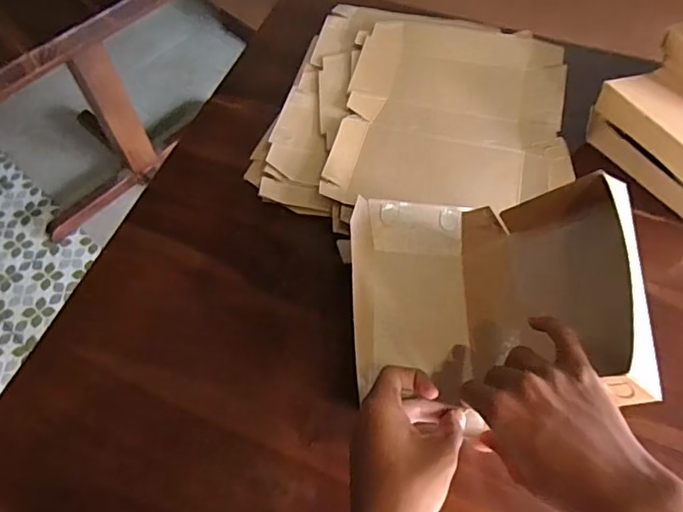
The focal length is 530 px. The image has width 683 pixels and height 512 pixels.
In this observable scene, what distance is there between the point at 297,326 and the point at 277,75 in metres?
0.360

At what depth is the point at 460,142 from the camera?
0.613 metres

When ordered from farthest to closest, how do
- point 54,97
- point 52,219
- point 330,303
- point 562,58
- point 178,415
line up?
1. point 54,97
2. point 52,219
3. point 562,58
4. point 330,303
5. point 178,415

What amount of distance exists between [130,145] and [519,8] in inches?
39.21

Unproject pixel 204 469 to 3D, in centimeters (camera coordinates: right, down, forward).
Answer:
(-11.4, 17.8, 43.8)

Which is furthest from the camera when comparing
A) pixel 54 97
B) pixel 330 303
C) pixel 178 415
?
pixel 54 97

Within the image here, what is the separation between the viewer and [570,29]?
1.043 metres

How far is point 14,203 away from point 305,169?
1252 mm

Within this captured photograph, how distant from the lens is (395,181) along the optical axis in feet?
1.898

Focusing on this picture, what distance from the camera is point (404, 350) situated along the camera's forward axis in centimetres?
48.2

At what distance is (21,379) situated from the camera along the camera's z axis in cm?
46.4

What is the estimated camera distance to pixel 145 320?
0.496 metres

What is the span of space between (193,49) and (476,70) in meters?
1.460

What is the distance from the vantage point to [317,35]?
0.720m

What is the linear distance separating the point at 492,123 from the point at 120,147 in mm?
1024

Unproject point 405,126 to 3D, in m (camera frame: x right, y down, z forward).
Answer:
(0.076, -0.154, 0.626)

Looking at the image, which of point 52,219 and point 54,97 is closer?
point 52,219

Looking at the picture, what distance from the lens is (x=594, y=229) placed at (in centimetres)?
42.1

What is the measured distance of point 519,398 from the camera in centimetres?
33.0

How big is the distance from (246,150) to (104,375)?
0.975ft

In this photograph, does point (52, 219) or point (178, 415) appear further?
point (52, 219)

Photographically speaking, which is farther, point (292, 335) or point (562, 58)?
point (562, 58)

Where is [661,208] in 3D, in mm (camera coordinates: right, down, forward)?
(358, -53, 588)
